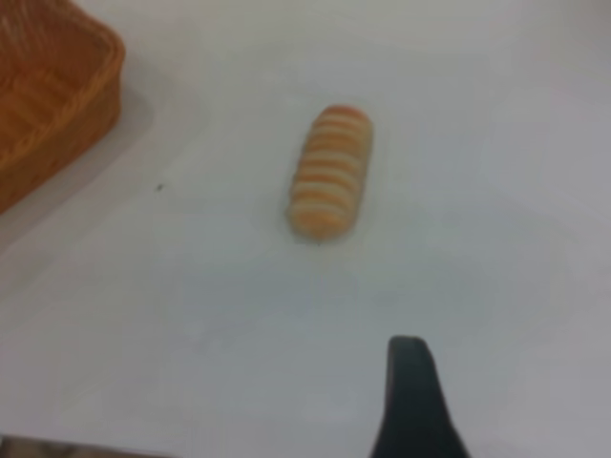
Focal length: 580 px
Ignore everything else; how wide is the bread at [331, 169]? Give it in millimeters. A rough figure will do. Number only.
62

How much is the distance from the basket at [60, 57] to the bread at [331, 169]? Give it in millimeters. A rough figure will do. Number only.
313

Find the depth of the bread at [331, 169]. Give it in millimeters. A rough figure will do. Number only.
513

